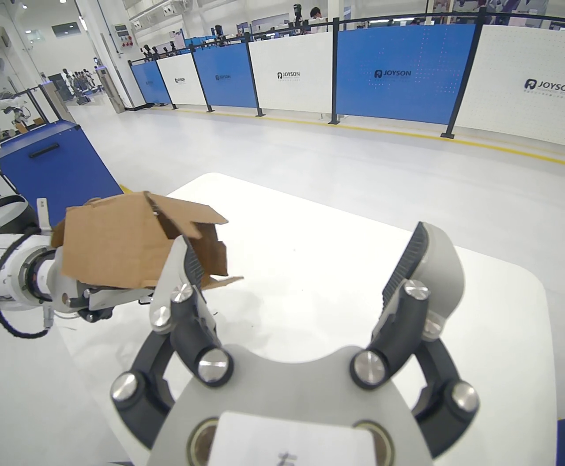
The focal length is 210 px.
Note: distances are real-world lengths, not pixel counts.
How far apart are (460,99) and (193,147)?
3.363 m

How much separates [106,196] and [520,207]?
112.21 inches

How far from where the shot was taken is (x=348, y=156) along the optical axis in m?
2.344

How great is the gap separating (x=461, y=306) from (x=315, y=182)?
175.0cm

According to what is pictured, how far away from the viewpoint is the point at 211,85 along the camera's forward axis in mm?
4159

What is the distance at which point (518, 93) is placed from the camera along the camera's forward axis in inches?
71.30

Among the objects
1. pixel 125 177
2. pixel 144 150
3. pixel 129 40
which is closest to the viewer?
pixel 125 177

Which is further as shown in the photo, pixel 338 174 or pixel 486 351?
pixel 338 174

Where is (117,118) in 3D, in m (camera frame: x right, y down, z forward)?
(-4.420, -2.717, 5.084)

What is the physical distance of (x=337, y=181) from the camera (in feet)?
6.545

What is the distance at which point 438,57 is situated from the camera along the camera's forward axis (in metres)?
2.086

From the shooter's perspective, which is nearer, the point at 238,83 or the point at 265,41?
the point at 265,41

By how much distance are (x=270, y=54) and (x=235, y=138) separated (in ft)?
4.736

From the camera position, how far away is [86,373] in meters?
0.319

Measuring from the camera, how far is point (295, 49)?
2.941 metres

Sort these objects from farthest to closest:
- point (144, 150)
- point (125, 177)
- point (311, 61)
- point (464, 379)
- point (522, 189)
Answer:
point (144, 150) → point (311, 61) → point (125, 177) → point (522, 189) → point (464, 379)

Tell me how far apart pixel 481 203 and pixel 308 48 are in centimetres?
287.9

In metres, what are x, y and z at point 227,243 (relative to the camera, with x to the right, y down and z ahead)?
(-0.152, 0.049, 0.528)

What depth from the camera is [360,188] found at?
6.129 feet

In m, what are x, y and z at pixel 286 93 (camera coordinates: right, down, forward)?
(-0.029, -2.161, 3.437)

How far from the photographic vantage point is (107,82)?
4.649 metres

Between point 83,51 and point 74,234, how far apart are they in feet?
24.253

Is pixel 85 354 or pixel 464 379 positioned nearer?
pixel 464 379
